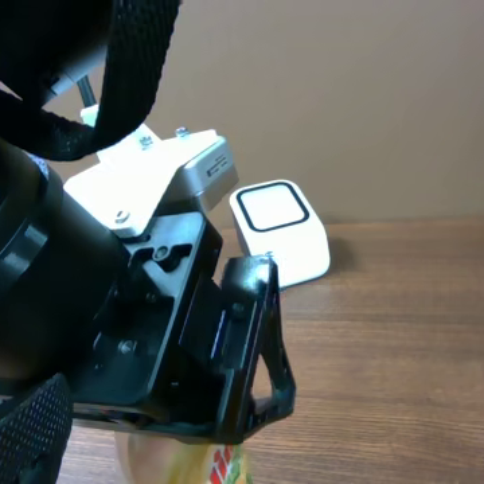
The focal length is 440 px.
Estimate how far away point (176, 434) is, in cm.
12.3
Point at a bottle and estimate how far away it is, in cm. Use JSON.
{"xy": [159, 461], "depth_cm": 17.3}
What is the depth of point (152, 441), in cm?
17.2
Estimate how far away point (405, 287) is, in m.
0.467
